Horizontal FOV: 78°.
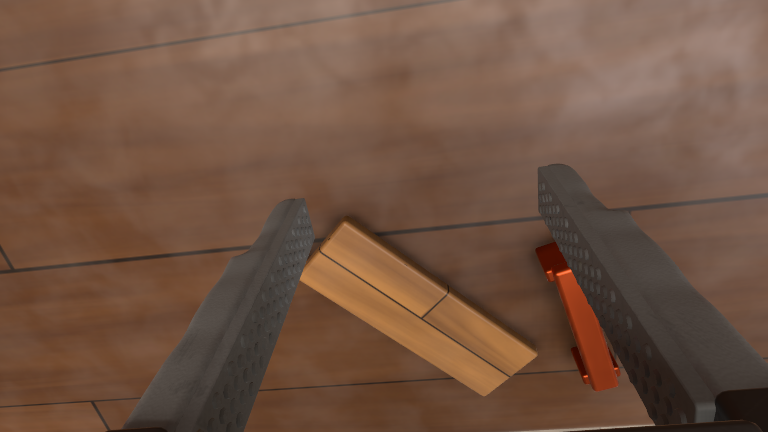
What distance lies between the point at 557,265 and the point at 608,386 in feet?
0.347

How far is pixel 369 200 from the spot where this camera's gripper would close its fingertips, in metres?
0.147

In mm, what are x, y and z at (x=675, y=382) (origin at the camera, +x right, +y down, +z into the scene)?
(47, 27, 76)

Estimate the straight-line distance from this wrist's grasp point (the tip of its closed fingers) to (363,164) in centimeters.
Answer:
14.0

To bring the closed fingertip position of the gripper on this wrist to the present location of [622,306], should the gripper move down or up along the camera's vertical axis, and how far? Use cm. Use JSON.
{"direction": "down", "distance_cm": 2.3}

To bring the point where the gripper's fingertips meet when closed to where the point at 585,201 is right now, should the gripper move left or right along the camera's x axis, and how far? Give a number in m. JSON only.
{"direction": "right", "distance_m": 0.043}

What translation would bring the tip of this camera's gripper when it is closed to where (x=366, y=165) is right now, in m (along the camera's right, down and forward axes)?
(-0.024, -0.028, 0.134)

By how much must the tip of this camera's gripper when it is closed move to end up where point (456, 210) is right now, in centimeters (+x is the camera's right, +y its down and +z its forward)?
(3.5, 0.1, 14.5)

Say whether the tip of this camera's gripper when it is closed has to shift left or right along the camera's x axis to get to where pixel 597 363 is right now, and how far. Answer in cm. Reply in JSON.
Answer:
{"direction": "right", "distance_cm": 13.1}

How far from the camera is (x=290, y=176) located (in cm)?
30.8

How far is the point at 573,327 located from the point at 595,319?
0.047 feet

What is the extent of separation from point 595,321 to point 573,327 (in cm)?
1.4

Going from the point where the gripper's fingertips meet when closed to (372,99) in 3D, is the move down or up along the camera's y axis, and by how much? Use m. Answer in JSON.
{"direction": "up", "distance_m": 0.065}

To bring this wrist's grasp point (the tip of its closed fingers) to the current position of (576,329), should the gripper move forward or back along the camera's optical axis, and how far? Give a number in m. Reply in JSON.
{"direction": "forward", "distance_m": 0.139}

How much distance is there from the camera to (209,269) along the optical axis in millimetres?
346

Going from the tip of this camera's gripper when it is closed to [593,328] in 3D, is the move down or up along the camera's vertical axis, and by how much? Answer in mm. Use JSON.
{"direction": "down", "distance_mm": 77}

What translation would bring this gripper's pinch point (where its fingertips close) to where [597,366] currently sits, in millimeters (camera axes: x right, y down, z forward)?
(132, 106, 152)

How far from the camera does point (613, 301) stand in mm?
100

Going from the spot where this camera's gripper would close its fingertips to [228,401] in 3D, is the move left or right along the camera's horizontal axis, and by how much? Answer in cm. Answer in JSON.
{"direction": "left", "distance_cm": 4.5}

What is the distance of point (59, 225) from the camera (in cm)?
33.6
